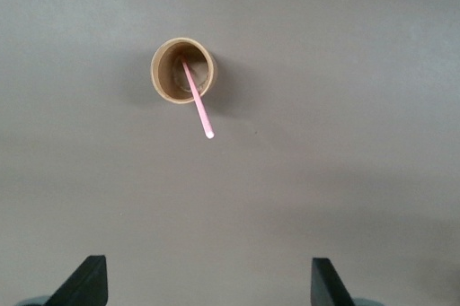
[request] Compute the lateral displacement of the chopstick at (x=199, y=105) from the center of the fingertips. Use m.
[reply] Left 0.031 metres
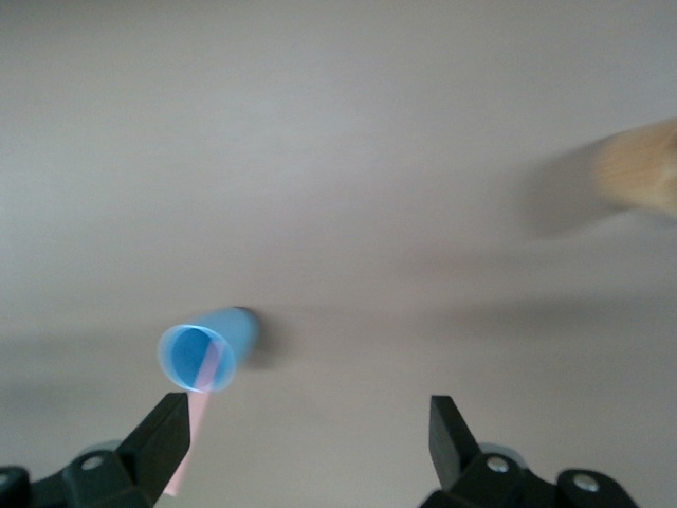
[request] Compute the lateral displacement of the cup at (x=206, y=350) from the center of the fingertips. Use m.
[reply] Left 0.154 metres
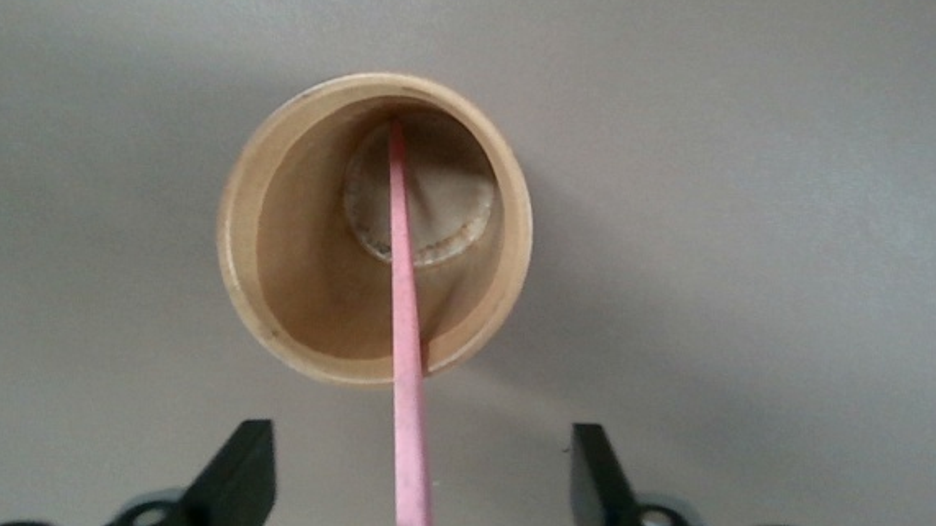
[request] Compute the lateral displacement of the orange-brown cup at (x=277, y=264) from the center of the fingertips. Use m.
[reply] Left 0.045 metres
